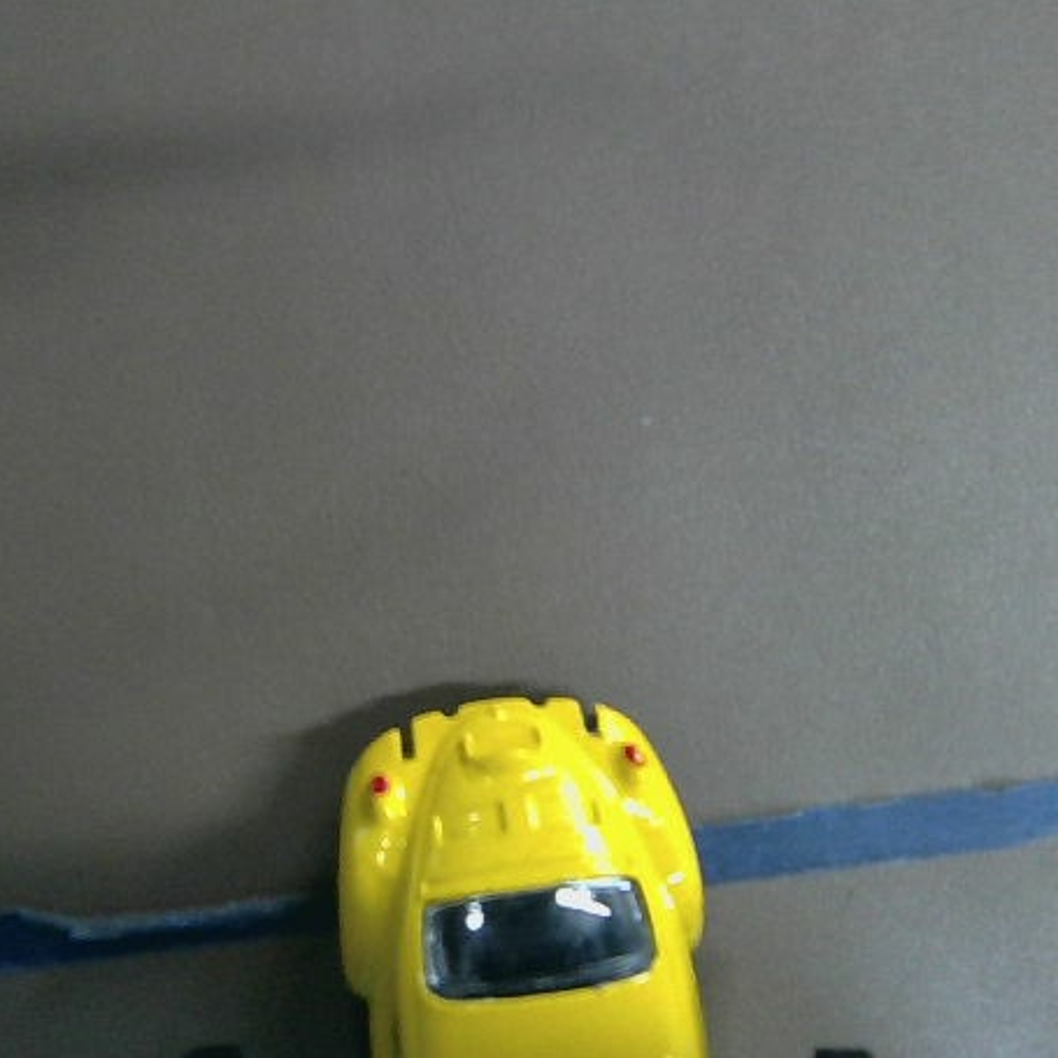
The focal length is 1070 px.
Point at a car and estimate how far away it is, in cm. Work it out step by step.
Pixel: (522, 889)
Edges: (340, 877), (701, 877)
Size in the image = 701 - 340 = 361 px
True size ≈ 4.5 cm
Distance from the camera = focal length * true size / size in the image = 1070 * 4.5 / 361 = 13.3 cm
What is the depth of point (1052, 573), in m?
0.156
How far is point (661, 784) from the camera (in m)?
0.137
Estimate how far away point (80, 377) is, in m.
0.146
